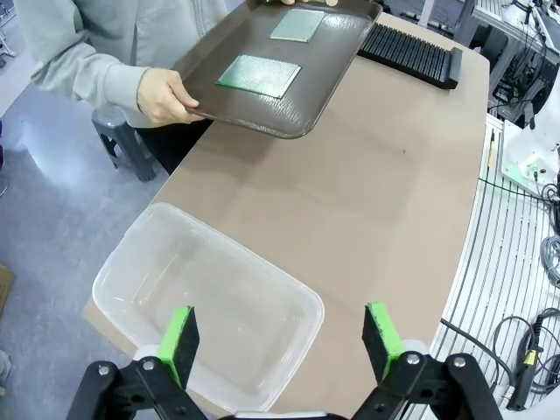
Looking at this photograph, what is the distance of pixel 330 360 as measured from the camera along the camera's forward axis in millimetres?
473

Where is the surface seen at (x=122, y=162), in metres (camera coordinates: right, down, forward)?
(-0.904, -0.294, 1.639)

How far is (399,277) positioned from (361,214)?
13.7 centimetres

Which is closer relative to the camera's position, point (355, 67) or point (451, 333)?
point (451, 333)

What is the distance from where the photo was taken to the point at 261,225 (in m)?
0.573

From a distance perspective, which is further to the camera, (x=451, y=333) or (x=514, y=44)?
(x=514, y=44)

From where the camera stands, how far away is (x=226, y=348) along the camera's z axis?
0.483 meters

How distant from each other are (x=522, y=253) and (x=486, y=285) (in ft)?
0.558

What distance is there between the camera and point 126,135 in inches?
53.12

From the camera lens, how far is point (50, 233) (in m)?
1.519

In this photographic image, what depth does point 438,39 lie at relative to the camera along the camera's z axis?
808 mm

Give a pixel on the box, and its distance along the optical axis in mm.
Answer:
[211, 306], 511 mm

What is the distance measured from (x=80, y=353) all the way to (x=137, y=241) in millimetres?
1276

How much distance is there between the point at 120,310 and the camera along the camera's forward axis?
47.0 centimetres

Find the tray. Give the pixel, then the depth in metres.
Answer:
(289,97), 0.438 metres

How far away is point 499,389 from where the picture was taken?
49.8cm

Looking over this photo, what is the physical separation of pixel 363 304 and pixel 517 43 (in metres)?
1.799

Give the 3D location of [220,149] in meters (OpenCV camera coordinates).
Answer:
(-0.127, -0.135, 0.645)
